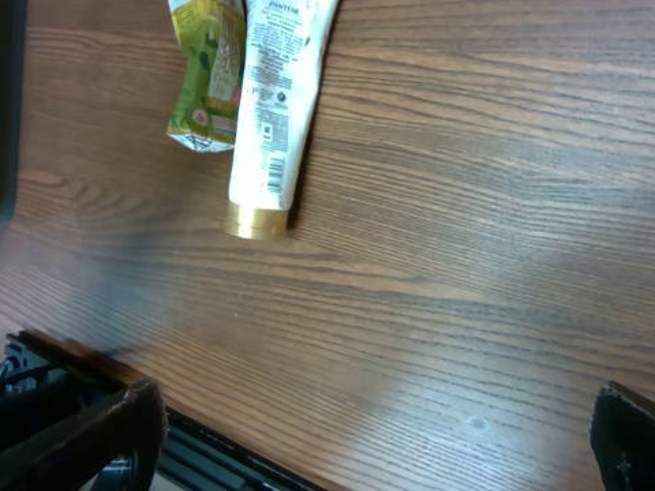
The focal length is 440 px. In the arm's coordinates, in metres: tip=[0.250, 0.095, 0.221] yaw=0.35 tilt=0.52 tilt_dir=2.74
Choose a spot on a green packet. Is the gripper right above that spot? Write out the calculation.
Green packet: at (208, 113)
Spot straight below the gripper: (506, 269)
Gap right in the picture ≈ -0.234 m
Gap up in the picture ≈ 0.117 m
Picture right, in the arm's axes = (cos(yaw), sin(yaw)) = (cos(0.35), sin(0.35)) = (0.939, 0.343)
Picture up, in the arm's axes = (-sin(yaw), cos(yaw)) = (-0.343, 0.939)
Move = gap right · picture right + gap up · picture up = -0.234 · (0.939, 0.343) + 0.117 · (-0.343, 0.939) = (-0.260, 0.030) m
New position = tip + move = (0.250, 0.095) + (-0.260, 0.030) = (-0.010, 0.125) m
Distance to move = √((-0.260)² + 0.030²) = 0.262 m
Lined up (within 0.02 m)? 0.262 ≥ 0.02, so no
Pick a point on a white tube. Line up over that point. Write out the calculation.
White tube: at (287, 22)
Spot straight below the gripper: (506, 269)
Gap right in the picture ≈ -0.156 m
Gap up in the picture ≈ 0.177 m
Picture right, in the arm's axes = (cos(yaw), sin(yaw)) = (cos(0.35), sin(0.35)) = (0.939, 0.343)
Picture up, in the arm's axes = (-sin(yaw), cos(yaw)) = (-0.343, 0.939)
Move = gap right · picture right + gap up · picture up = -0.156 · (0.939, 0.343) + 0.177 · (-0.343, 0.939) = (-0.207, 0.113) m
New position = tip + move = (0.250, 0.095) + (-0.207, 0.113) = (0.043, 0.208) m
Distance to move = √((-0.207)² + 0.113²) = 0.236 m
Lined up already (within 0.02 m)? 0.236 ≥ 0.02, so no
